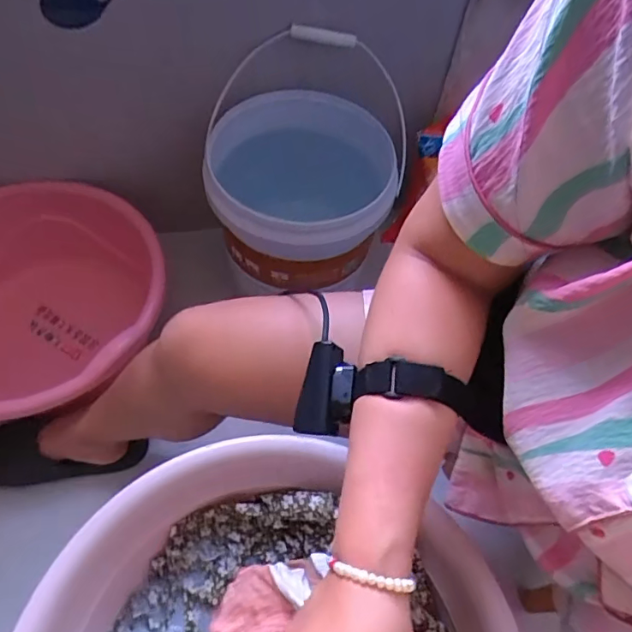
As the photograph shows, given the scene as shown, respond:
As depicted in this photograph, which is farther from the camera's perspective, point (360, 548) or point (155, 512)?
point (155, 512)

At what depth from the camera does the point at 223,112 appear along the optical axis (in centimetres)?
82.4

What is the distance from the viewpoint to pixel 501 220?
0.29 metres

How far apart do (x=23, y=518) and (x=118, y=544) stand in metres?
0.51

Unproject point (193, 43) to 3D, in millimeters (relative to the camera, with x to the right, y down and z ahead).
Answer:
(-170, -377, 689)

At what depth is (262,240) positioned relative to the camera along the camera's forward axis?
74.6cm

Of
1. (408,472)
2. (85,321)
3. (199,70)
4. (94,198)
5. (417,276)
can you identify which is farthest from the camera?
(85,321)

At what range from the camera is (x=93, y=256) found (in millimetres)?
1069

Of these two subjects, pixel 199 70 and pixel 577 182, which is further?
pixel 199 70

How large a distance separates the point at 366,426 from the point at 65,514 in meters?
0.74

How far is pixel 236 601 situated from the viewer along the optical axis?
1.518 feet

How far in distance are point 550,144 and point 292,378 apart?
34.6cm

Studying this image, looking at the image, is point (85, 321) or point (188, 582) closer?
point (188, 582)

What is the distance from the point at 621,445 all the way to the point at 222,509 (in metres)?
0.37

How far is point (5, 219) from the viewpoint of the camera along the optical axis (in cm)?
96.8

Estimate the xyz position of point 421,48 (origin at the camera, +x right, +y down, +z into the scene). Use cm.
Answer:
(18.4, -46.6, 86.9)

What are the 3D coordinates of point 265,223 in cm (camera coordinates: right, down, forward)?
(-7.5, -13.6, 73.0)

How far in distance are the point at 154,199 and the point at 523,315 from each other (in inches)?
44.46

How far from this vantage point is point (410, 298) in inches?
14.00

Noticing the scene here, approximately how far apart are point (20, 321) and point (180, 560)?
2.879 feet

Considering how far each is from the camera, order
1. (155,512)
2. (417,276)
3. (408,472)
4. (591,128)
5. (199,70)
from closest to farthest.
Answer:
(591,128) < (408,472) < (417,276) < (155,512) < (199,70)

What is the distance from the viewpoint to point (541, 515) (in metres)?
0.41

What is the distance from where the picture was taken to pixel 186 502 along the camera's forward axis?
47.4cm
